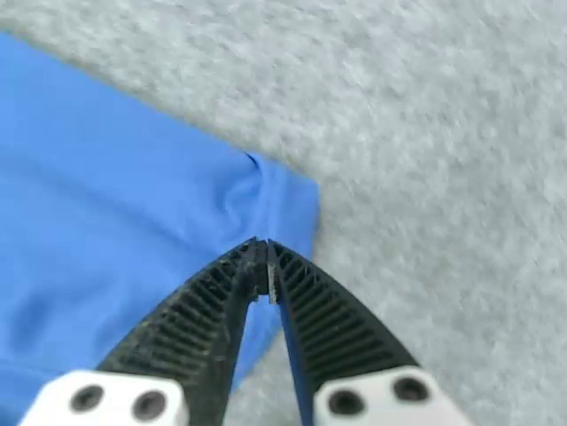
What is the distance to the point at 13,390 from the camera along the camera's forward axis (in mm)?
187

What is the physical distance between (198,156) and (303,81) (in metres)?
0.065

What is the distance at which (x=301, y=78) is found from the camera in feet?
0.659

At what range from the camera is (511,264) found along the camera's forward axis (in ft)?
0.777

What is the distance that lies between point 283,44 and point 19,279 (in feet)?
0.541

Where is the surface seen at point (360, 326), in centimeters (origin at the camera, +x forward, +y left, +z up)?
(9.4, -1.9, -2.8)

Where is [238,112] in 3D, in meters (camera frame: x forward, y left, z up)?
(0.196, 0.019, 0.046)

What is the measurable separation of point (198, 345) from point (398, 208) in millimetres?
156

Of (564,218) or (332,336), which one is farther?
(564,218)

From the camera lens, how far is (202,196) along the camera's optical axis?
0.643 ft

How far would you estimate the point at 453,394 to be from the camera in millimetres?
234

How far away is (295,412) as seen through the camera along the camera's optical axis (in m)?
0.216

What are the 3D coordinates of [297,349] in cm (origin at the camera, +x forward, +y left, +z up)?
(9.0, -0.4, -3.2)

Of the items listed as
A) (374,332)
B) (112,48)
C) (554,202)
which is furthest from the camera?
(554,202)

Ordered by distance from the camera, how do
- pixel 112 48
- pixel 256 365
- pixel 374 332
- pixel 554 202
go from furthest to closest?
pixel 554 202
pixel 256 365
pixel 112 48
pixel 374 332

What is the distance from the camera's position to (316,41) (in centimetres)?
20.1

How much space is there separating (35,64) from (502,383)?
0.301 meters

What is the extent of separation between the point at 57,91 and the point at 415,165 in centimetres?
18.0

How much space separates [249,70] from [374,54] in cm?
6.5

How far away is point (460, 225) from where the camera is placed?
22.7 centimetres

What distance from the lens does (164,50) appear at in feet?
0.614

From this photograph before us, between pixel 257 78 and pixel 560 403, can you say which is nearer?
pixel 257 78

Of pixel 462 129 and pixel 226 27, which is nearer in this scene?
pixel 226 27
